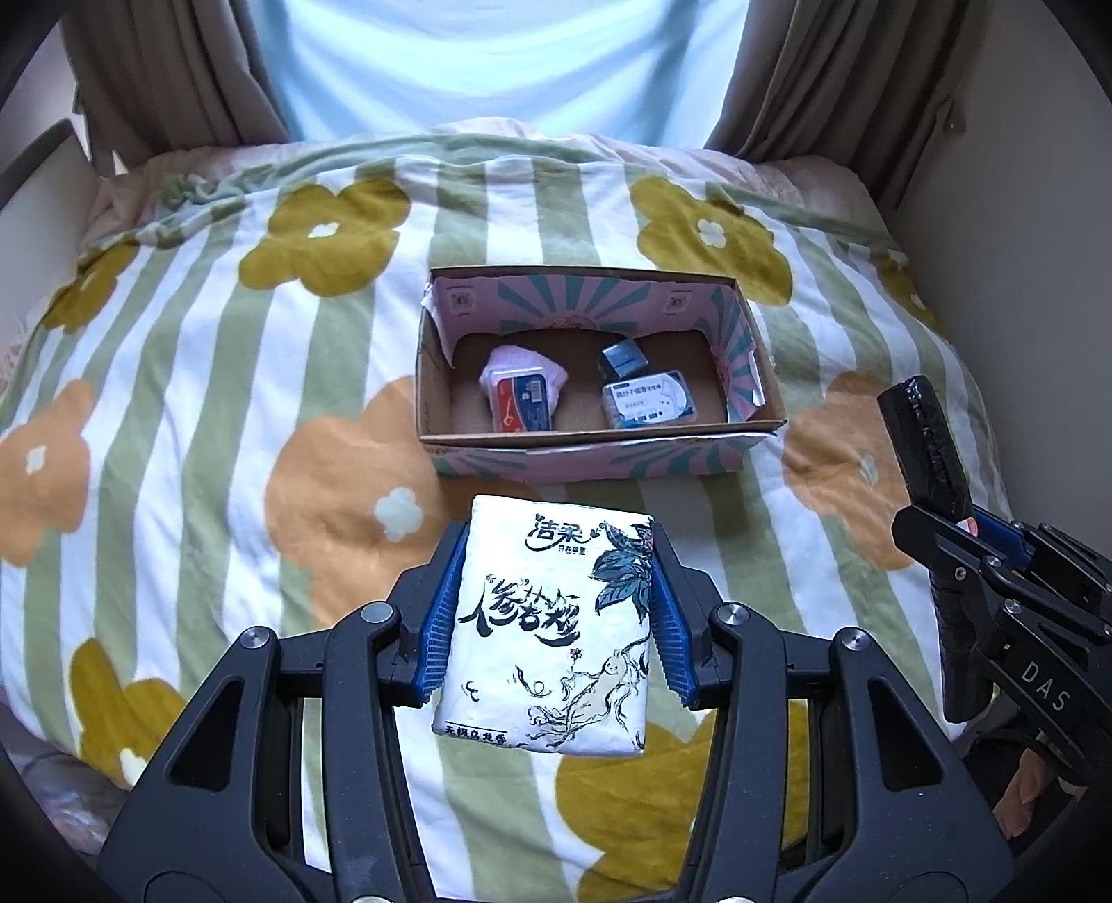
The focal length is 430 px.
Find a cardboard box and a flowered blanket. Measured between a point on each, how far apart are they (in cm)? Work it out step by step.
Cardboard box: pixel (693, 324), depth ≈ 47.6 cm
Flowered blanket: pixel (214, 465), depth ≈ 34.0 cm
Gap in the image plane ≈ 54.0 cm
Depth gap = 47.6 - 34.0 = 13.6 cm
Total distance = √(gap in the image plane² + depth gap²) = √(54.0² + 13.6²) = 55.7 cm
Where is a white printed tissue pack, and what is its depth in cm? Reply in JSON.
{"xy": [550, 631], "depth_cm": 8.7}
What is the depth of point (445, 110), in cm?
78.1
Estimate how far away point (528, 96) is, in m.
0.78
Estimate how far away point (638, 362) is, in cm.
42.8
